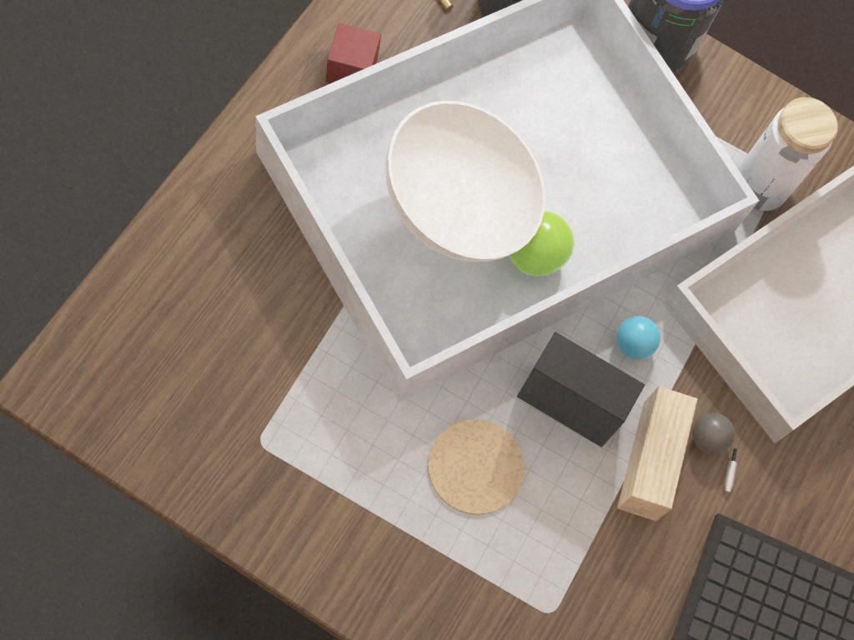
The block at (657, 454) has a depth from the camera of 1.2 meters.
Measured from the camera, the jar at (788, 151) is 1.3 meters away.
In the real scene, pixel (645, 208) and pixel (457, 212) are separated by 0.2 meters, point to point.
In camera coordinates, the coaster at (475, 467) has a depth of 1.3 meters.
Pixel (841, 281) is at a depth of 1.4 meters.
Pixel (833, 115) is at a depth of 1.3 meters.
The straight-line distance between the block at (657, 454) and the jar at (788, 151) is 0.3 meters.
